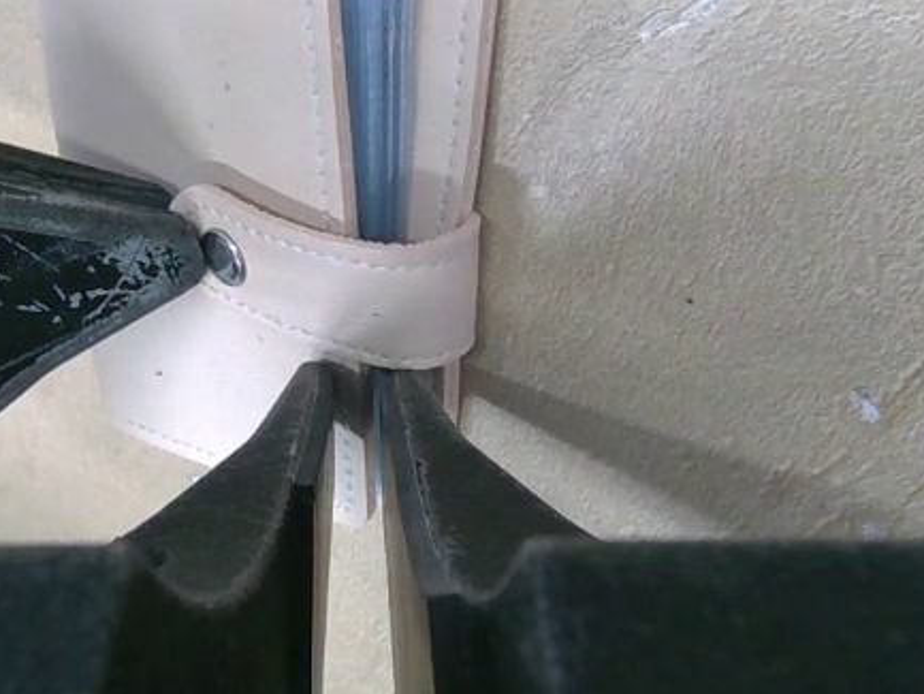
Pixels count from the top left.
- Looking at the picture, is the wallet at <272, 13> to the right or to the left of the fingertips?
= left
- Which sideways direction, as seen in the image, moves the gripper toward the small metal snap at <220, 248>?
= left
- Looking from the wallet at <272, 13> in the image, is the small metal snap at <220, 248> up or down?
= down
